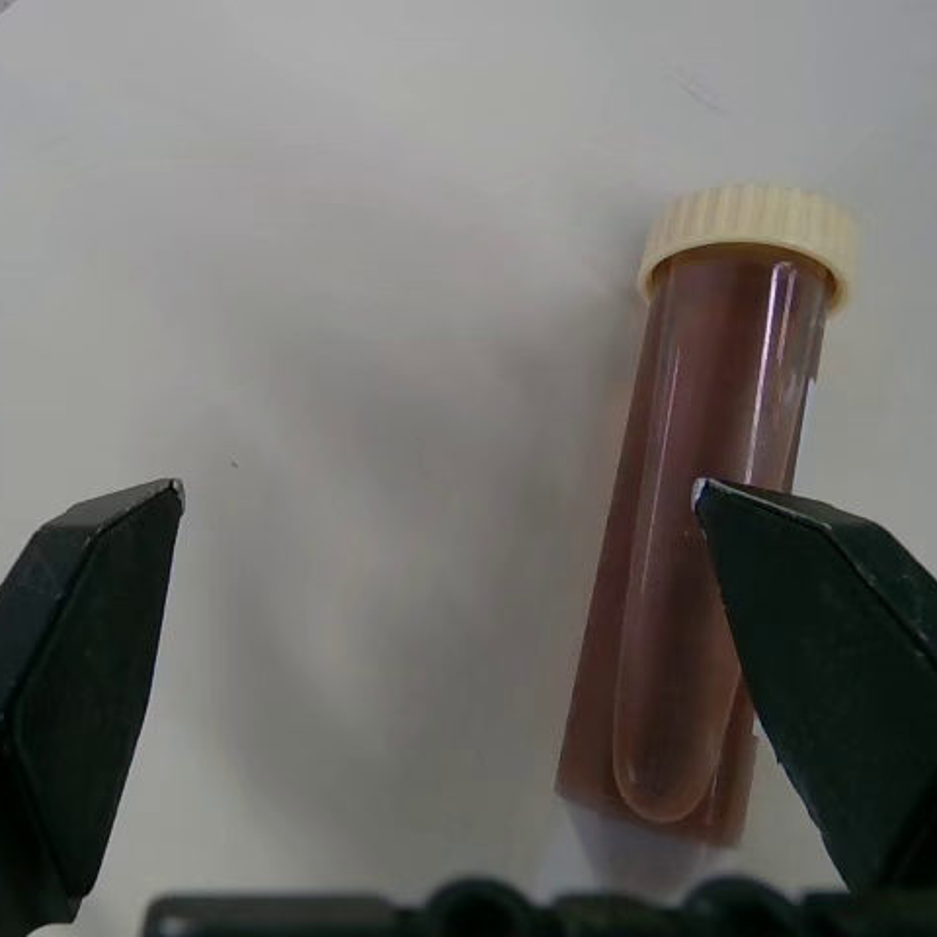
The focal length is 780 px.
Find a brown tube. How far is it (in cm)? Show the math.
Position in the image: (658, 750)
Endpoints: (644, 823), (750, 245)
Apparent size = √((750 - 644)² + (823 - 245)²) = 588 px
True size ≈ 9.5 cm
Depth = focal length · true size / apparent size = 780 · 9.5 / 588 = 12.6 cm
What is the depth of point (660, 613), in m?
0.120
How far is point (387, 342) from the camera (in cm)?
16.4
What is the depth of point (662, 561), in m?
0.123
